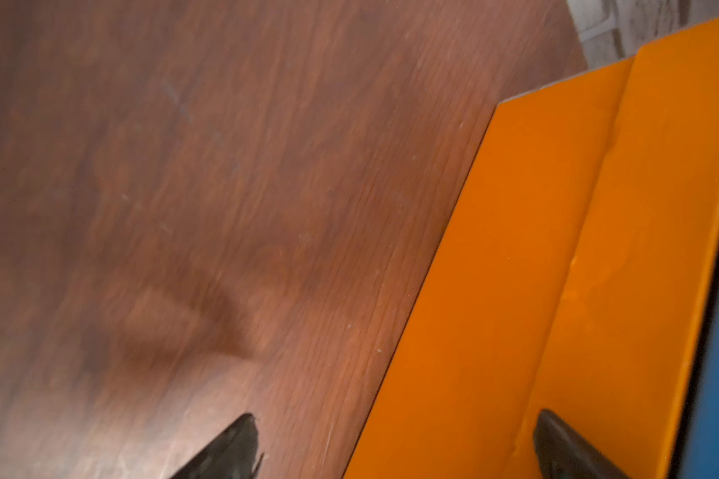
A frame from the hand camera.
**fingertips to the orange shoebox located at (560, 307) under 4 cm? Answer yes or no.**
No.

